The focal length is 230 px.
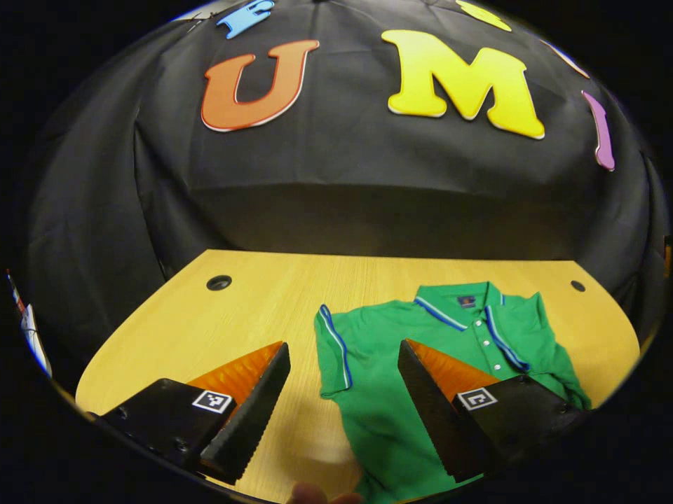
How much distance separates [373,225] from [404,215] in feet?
0.214

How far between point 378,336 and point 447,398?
0.207 meters

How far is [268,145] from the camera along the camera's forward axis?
363 mm

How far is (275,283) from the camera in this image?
1.258 ft

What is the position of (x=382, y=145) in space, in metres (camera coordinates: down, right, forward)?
(-0.213, 0.078, 0.346)

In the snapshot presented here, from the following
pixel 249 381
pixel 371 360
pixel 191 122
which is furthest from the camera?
pixel 191 122

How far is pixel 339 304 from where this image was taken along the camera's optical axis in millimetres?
338

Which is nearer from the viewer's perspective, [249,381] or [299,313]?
[249,381]

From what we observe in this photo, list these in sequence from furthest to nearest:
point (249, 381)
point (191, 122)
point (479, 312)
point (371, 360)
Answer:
point (191, 122) → point (479, 312) → point (371, 360) → point (249, 381)

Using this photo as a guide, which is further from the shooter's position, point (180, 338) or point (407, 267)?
point (407, 267)

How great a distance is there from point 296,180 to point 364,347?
33.2 cm

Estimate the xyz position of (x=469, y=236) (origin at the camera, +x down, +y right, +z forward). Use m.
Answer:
(-0.039, 0.280, 0.414)

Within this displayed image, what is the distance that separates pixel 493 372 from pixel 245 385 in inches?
10.48

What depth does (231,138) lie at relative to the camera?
1.180 ft

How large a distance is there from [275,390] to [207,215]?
1.518 feet

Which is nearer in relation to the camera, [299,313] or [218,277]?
[299,313]

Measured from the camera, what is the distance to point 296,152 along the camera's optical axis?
0.366 m

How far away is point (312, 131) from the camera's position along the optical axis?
1.136 ft

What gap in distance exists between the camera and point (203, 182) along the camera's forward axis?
1.327 feet

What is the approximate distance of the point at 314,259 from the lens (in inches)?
18.10

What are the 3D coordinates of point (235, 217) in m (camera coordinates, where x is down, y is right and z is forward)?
(-0.084, -0.214, 0.437)

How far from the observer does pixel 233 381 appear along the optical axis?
0.290 feet

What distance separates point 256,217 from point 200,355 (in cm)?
31.4
